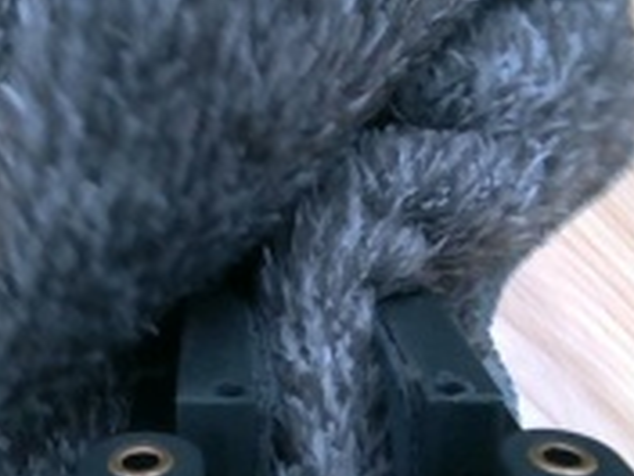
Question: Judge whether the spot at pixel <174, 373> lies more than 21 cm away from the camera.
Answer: No

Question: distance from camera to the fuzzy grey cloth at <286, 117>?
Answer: In camera coordinates, the fuzzy grey cloth at <286, 117> has a depth of 8.1 cm.

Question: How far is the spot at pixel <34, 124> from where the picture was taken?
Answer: The distance between the lens and the spot at pixel <34, 124> is 7.5 cm.

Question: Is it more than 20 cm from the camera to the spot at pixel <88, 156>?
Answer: No

